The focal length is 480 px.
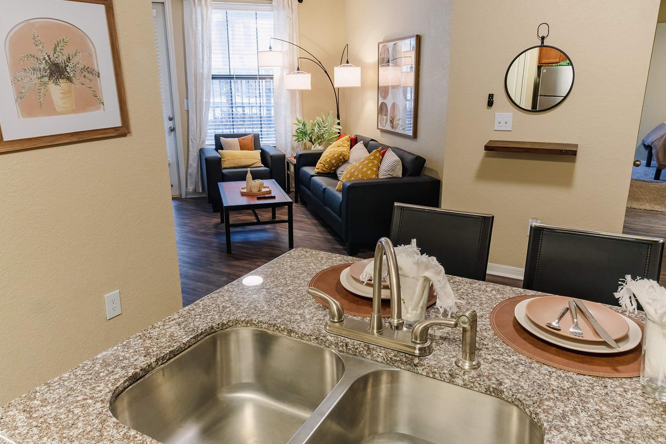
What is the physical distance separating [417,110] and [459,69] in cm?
103

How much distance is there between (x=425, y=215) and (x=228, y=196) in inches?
109

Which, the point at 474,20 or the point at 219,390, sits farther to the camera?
the point at 474,20

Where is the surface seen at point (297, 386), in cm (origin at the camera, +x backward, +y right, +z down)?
(-125, -9, 43)

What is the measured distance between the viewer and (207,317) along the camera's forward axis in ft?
4.21

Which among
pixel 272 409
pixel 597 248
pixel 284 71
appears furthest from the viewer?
pixel 284 71

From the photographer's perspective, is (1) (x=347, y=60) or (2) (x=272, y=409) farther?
(1) (x=347, y=60)

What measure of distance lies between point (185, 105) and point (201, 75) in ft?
1.41

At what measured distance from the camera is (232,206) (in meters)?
4.07

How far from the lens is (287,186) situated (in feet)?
19.8

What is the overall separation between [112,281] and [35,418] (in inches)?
57.2

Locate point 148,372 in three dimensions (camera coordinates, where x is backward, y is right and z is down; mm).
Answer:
(-1067, -410, 336)

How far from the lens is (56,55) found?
1878mm

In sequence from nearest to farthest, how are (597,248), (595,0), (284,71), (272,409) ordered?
(272,409) < (597,248) < (595,0) < (284,71)

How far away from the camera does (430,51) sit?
412 centimetres

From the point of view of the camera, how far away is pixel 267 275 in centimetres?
157

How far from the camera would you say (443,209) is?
6.01 feet

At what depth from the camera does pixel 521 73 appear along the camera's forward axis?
3.24m

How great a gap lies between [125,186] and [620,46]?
9.65 feet

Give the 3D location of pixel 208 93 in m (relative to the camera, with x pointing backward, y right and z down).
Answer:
(-6.01, -1.55, -1.61)

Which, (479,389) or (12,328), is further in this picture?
(12,328)

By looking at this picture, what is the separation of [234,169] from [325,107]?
69.7 inches

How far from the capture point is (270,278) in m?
1.55
